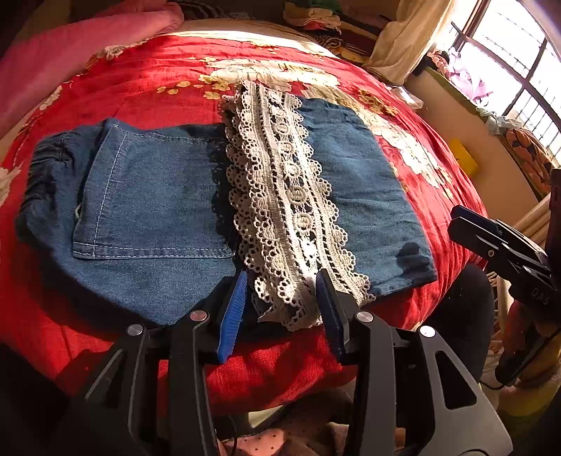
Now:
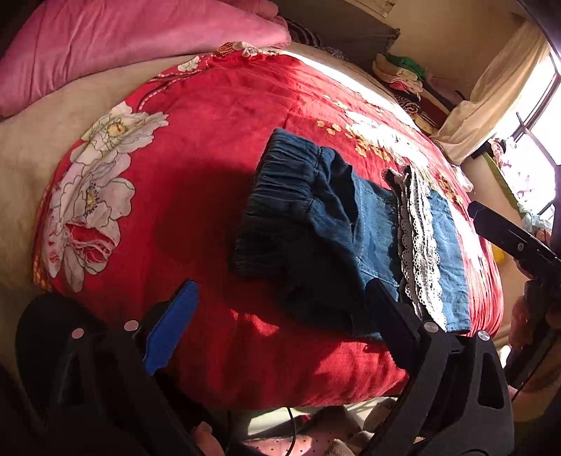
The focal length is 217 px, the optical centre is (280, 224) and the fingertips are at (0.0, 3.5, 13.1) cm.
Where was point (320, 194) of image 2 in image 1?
[52, 188]
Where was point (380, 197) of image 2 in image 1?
[199, 137]
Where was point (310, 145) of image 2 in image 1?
[58, 138]
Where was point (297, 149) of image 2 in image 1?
[45, 152]
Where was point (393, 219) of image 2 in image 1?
[218, 158]
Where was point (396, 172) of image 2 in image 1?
[229, 97]
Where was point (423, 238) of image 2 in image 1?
[271, 166]
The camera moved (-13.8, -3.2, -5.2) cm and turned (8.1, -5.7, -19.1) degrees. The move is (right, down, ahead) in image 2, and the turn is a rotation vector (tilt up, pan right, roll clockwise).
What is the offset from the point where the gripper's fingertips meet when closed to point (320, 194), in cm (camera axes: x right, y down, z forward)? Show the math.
Match in image 1: (52, 188)
Lens distortion: too large to triangulate
Depth by eye ≈ 13.6 cm
Right of the camera = (x − centre x) × depth ÷ focal length = (320 − 280) × 13.6 ÷ 217 = 2.5 cm
Down from the camera = (y − centre y) × depth ÷ focal length = (194 − 224) × 13.6 ÷ 217 = -1.9 cm
From the fingertips = (right, down, depth) − fingertips = (2.5, -1.9, 13.6) − (0.0, 3.5, 13.1) = (2.5, -5.4, 0.5) cm
Between the fingers? no
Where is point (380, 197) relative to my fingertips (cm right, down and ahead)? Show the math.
Match in image 1: (199, 137)
Lens distortion: too large to triangulate
Depth by eye ≈ 22.2 cm
Right of the camera ≈ 11.2 cm
Down from the camera ≈ -3.0 cm
From the fingertips = (right, down, depth) − fingertips = (11.2, -3.0, 22.2) − (0.0, 3.5, 13.1) = (11.2, -6.5, 9.1) cm
Between the fingers? no
